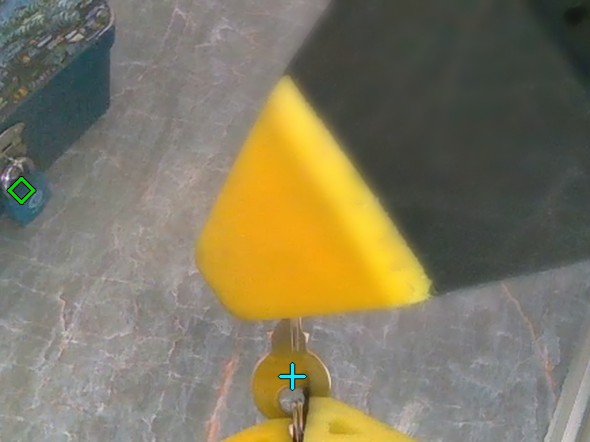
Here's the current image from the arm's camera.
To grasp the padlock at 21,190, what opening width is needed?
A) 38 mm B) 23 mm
B
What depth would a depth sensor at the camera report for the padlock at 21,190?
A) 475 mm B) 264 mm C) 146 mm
B
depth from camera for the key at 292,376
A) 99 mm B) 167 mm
A
